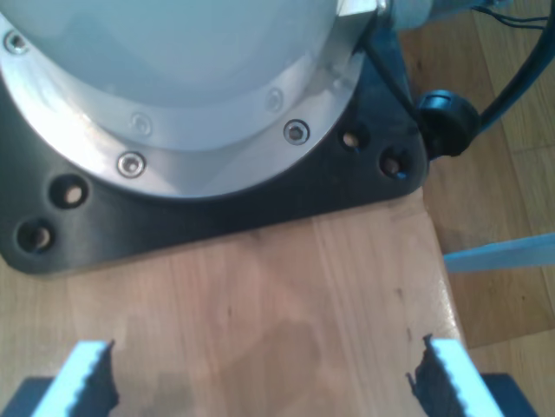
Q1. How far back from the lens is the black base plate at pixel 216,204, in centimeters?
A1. approximately 17.0 cm

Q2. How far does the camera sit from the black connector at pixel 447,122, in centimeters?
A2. approximately 18.9 cm

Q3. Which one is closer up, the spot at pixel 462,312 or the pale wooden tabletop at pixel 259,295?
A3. the pale wooden tabletop at pixel 259,295

